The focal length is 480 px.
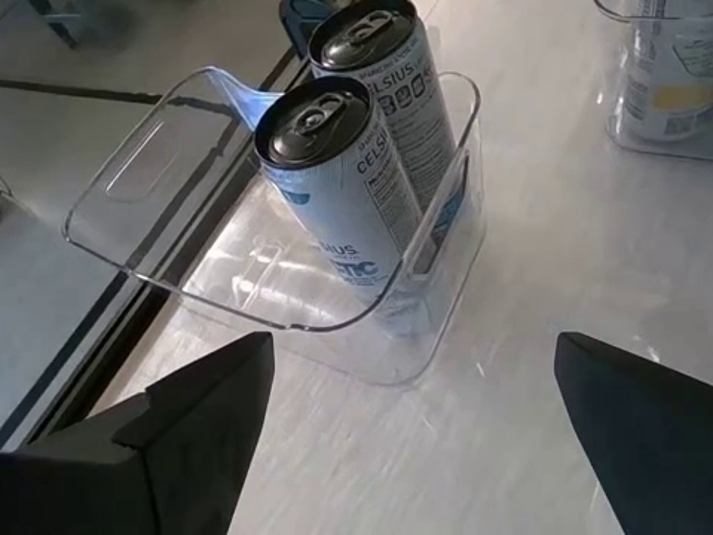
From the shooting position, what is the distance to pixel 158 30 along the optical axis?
3.153 metres

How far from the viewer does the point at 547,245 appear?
0.314 meters

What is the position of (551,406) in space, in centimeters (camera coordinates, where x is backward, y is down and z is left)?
(-26.2, 7.7, -10.9)

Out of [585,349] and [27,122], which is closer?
[585,349]

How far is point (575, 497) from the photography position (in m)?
0.235

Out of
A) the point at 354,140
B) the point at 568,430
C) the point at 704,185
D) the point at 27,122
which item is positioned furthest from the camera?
the point at 27,122

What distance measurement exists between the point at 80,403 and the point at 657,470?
1.375ft

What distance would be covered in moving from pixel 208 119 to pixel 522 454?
13.72 inches

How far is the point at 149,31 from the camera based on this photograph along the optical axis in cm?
318.5

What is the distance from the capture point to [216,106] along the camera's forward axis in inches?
16.14

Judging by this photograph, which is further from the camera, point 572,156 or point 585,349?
point 572,156

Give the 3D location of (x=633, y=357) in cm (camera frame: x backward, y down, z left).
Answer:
(-8.8, 1.7, -5.2)

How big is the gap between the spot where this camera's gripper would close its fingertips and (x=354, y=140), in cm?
10.9

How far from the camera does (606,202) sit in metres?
0.314

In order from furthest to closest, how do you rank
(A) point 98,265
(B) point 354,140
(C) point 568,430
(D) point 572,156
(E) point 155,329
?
(A) point 98,265 → (E) point 155,329 → (D) point 572,156 → (C) point 568,430 → (B) point 354,140

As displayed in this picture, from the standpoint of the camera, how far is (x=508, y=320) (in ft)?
0.976

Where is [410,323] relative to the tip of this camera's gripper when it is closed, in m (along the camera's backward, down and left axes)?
(-0.183, 0.014, -0.018)

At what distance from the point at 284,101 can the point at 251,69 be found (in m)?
2.492

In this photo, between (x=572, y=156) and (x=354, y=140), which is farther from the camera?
(x=572, y=156)

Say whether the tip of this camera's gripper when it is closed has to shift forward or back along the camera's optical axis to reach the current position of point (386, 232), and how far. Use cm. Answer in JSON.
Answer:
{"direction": "forward", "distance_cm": 11.9}

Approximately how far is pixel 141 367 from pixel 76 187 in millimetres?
2423

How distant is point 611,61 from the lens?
381 millimetres

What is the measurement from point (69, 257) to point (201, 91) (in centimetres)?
206.9

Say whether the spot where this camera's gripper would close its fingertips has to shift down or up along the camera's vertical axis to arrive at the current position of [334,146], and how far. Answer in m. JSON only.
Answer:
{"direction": "up", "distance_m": 0.068}

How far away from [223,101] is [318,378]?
0.247 metres

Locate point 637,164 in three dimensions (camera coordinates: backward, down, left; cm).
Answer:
(-32.2, -7.1, -19.4)

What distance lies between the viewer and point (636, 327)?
0.267 metres
